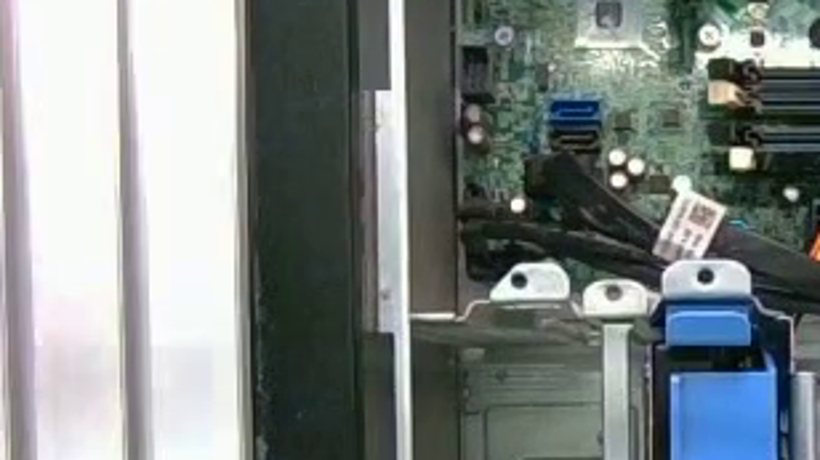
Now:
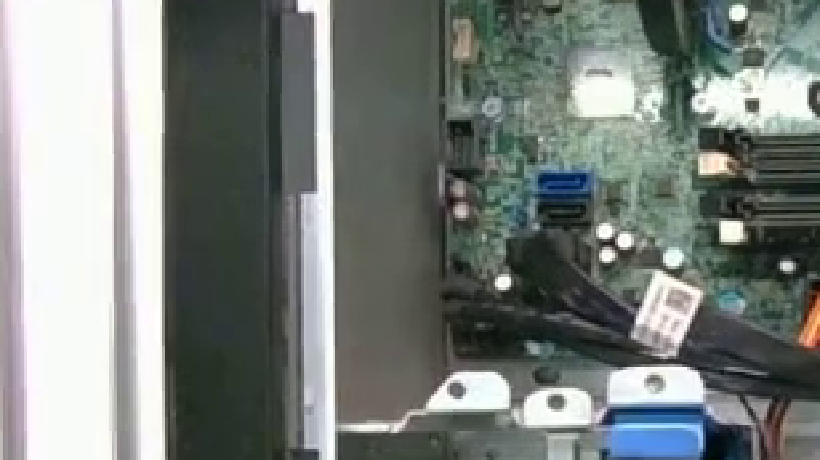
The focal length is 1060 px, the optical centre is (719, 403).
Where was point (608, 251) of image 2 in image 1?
[619, 176]
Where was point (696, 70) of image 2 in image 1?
[703, 3]
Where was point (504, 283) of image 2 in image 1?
[518, 205]
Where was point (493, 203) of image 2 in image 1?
[505, 129]
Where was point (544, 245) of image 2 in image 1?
[566, 163]
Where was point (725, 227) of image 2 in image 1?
[735, 153]
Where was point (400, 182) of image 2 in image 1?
[425, 101]
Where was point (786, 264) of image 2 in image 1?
[790, 192]
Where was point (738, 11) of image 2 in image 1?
out of view
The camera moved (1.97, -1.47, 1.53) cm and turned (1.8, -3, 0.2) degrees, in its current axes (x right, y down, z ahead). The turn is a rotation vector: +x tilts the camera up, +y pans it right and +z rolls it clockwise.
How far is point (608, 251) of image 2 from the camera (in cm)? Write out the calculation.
In image 1: (619, 176)
Lens distortion: small
Corrected for the turn = (619, 176) rotated by (-1.8, 3, -0.2) degrees = (674, 212)
Parallax in x = 674 - 608 = 66 px
Pixels from centre = 674 - 719 = -45 px
Depth = (focal length * move right - pixels from centre * move ahead) / parallax = (1060 * 1.97 - (-45) * 1.53) / 66 = (2088.2 - (-68.85)) / 66 = 2157.05 / 66 = 32.7 cm
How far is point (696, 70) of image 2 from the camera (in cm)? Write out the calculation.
In image 1: (703, 3)
Lens distortion: small
Corrected for the turn = (703, 3) rotated by (-1.8, 3, -0.2) degrees = (757, 40)
Parallax in x = 757 - 696 = 61 px
Pixels from centre = 757 - 719 = 38 px
Depth = (focal length * move right - pixels from centre * move ahead) / parallax = (1060 * 1.97 - 38 * 1.53) / 61 = (2088.2 - 58.14) / 61 = 2030.06 / 61 = 33.3 cm
